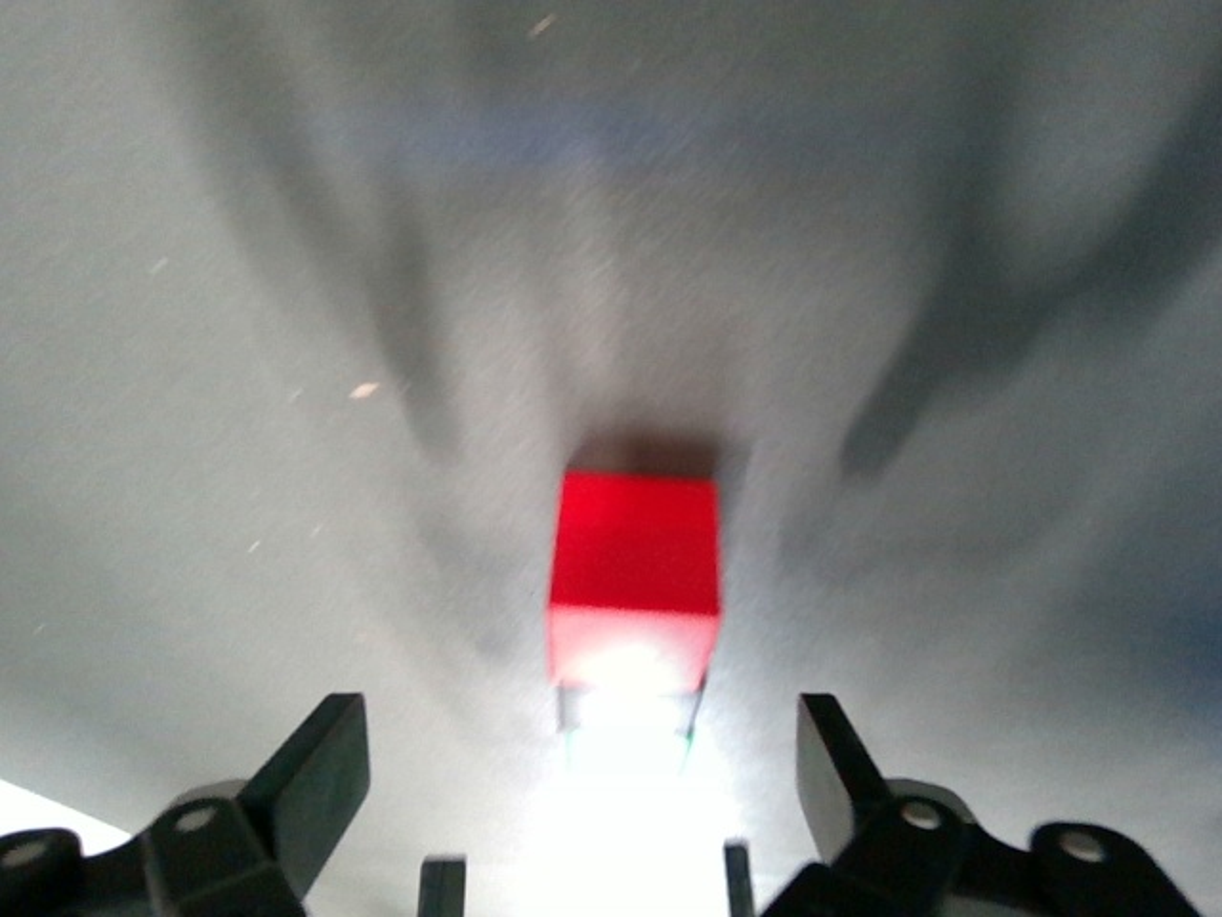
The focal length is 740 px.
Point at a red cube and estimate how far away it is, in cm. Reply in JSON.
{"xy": [634, 606], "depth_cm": 14.0}
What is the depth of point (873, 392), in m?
0.142
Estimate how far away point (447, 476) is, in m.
0.169
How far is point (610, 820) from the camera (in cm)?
37.2
